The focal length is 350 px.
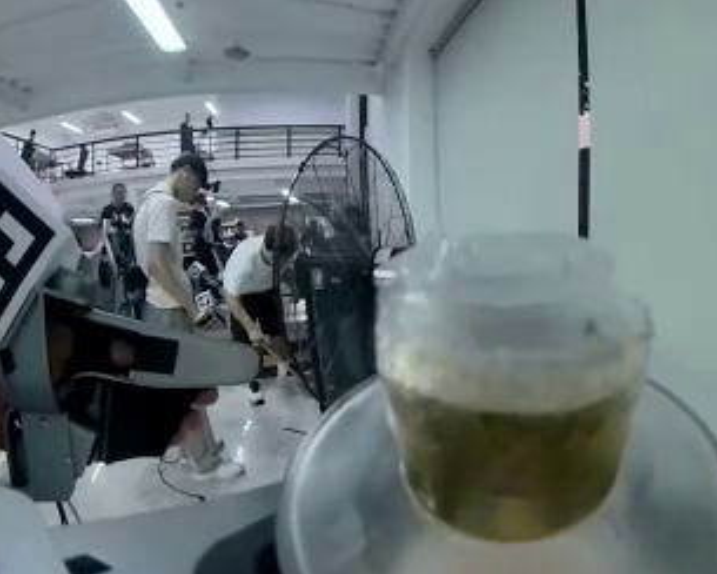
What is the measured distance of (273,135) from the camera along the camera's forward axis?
6.387 m

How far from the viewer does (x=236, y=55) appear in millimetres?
2429

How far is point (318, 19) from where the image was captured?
2.557m

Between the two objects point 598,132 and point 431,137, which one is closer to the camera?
point 598,132

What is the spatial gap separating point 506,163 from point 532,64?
1.492 feet

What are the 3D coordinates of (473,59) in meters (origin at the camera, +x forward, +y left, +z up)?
(1.773, -0.556, 1.306)

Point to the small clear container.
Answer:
(511, 426)

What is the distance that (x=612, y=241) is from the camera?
0.856 metres

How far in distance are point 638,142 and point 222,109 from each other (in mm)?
6905

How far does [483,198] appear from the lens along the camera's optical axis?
1773 mm

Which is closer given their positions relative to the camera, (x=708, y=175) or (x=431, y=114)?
(x=708, y=175)

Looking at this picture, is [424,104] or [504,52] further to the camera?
[424,104]

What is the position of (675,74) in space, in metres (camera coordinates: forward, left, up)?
(0.561, -0.720, 0.560)

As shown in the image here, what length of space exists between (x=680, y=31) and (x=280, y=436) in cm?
255.4

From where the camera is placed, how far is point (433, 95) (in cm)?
250.1

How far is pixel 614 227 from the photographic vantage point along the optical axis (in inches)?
33.13

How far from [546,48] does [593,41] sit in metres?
0.287

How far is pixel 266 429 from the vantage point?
226.4 centimetres
